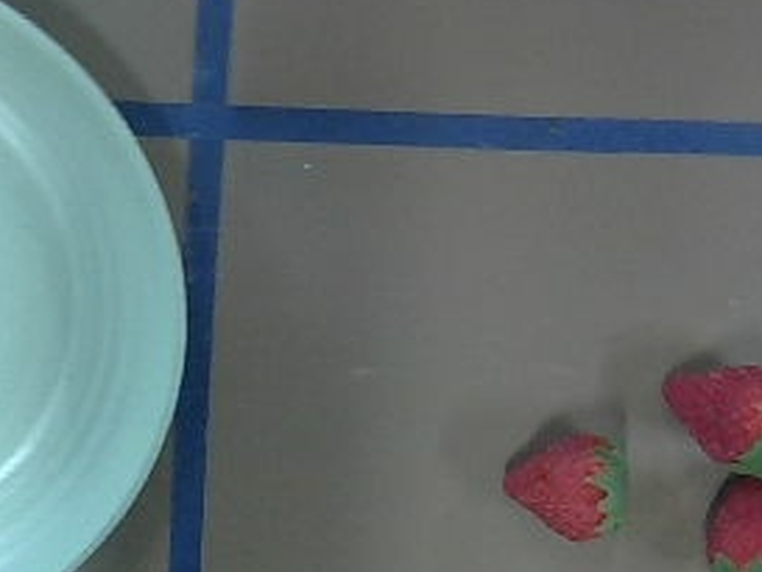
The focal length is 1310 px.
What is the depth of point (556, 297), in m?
0.394
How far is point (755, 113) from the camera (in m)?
0.386
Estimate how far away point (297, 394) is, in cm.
39.1
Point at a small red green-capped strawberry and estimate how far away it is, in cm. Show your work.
Pixel: (570, 484)
Edges: (550, 445), (596, 537)
Span in the image = sqrt((596 - 550)^2 + (537 - 445)^2) = 103 px
Physical span: about 3.0 cm
Distance = focal length * physical span / span in the image = 1310 * 3.0 / 103 = 38.2 cm
